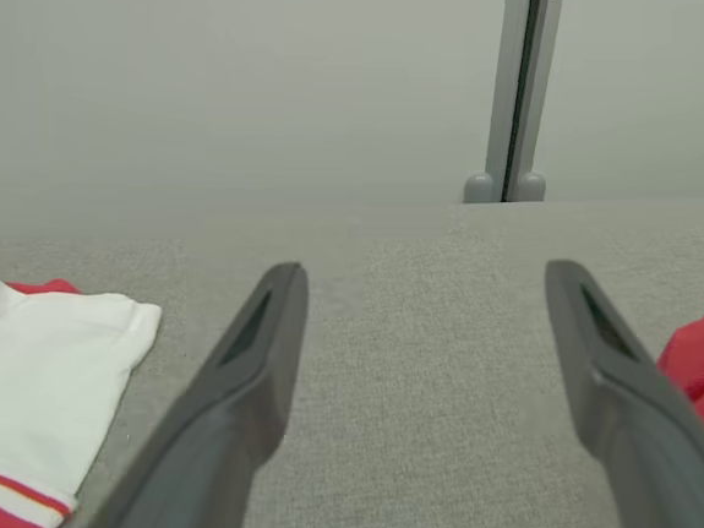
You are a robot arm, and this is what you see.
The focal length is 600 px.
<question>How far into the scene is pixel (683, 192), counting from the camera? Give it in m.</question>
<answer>0.826 m</answer>
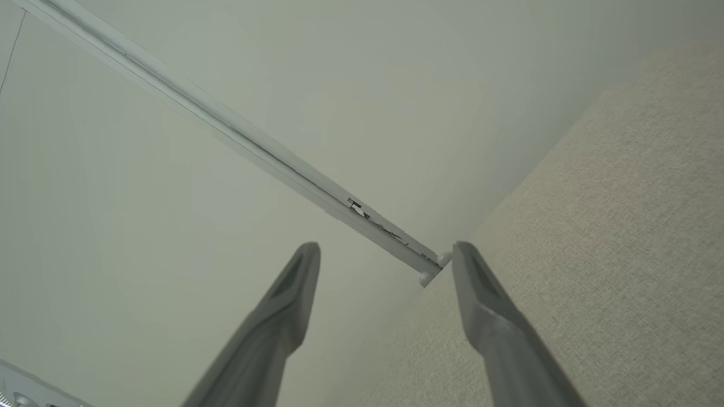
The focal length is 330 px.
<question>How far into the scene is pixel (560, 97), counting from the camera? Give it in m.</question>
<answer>0.664 m</answer>
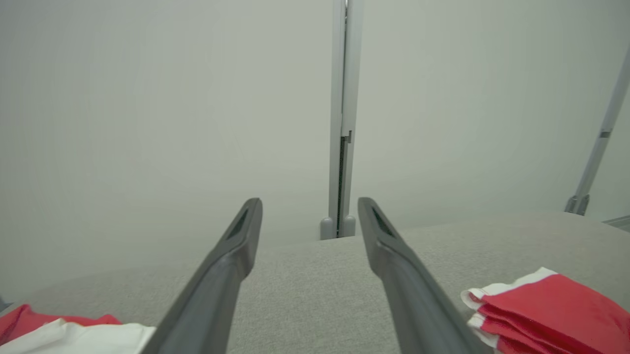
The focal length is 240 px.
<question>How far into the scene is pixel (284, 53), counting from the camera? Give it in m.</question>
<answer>0.564 m</answer>
